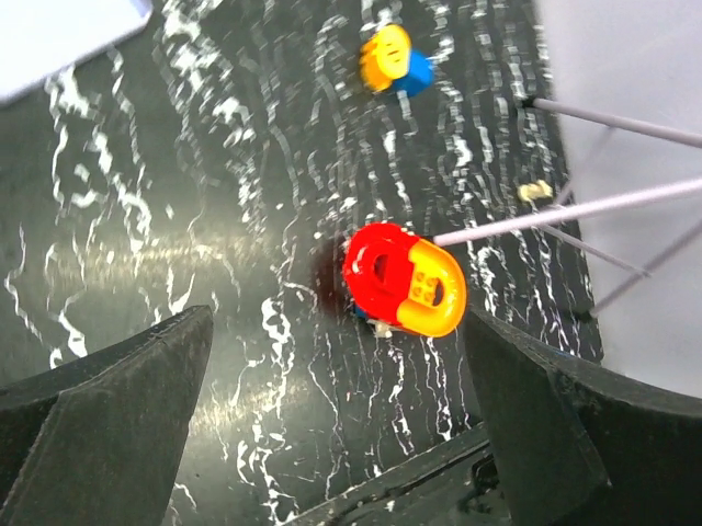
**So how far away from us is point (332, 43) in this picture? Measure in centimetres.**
Point (332, 43) sits about 48 centimetres away.

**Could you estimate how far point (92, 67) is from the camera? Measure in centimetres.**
Depth: 34 centimetres.

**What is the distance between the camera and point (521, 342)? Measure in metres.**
I'd estimate 0.11 metres.

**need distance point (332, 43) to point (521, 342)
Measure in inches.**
Estimated: 18 inches.

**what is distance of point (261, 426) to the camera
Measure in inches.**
Estimated at 15 inches.

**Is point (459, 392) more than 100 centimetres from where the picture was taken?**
no

